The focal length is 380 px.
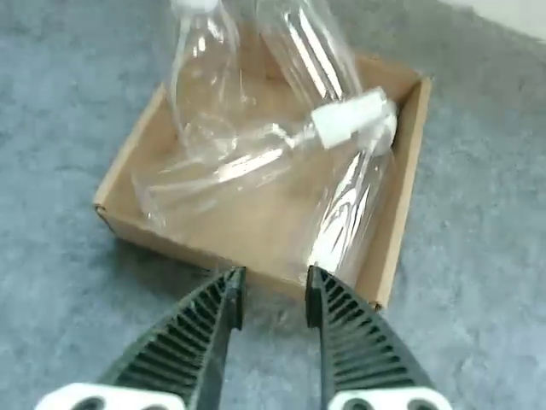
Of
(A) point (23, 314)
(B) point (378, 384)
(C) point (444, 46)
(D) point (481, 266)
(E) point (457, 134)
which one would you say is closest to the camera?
(B) point (378, 384)

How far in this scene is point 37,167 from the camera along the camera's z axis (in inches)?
9.51

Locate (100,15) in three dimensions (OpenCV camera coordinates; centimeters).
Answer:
(-14.2, -14.8, 30.1)

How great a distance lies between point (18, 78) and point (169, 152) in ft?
0.411

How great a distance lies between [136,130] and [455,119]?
22.6 centimetres

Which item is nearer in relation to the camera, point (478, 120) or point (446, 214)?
point (446, 214)

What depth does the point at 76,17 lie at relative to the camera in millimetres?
298

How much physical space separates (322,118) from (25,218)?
0.184 metres

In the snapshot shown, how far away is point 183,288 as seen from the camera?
0.715 feet

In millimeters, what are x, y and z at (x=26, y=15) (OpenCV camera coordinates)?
(-198, -146, 294)

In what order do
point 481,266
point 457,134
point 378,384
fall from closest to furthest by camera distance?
1. point 378,384
2. point 481,266
3. point 457,134

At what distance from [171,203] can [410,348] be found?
0.535 feet

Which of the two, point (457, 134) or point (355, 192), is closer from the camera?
point (355, 192)

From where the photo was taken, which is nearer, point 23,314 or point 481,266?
point 23,314

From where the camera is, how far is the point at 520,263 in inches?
9.64

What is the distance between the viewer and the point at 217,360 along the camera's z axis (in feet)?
0.293

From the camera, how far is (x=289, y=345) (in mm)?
210

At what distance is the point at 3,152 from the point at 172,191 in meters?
0.111

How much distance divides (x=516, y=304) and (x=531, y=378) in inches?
1.63

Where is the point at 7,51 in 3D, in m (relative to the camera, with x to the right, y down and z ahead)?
(-0.200, -0.112, 0.278)

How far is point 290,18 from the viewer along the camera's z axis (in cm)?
23.1

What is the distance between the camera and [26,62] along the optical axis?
27.5 centimetres

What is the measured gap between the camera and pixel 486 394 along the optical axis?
8.19 inches
